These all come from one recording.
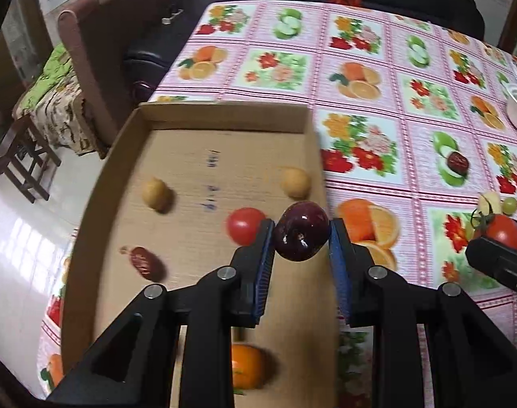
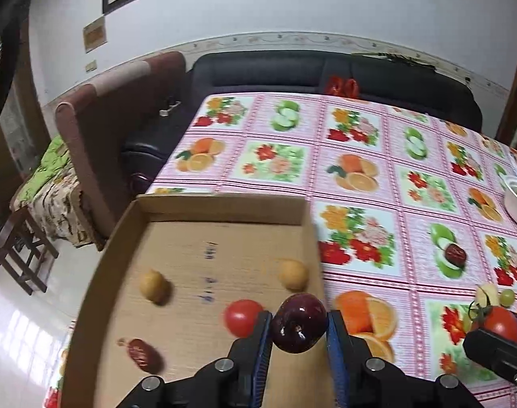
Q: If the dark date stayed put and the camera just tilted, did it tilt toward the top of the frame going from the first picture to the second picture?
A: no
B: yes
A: B: yes
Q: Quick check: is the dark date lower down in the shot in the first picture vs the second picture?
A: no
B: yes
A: A: no
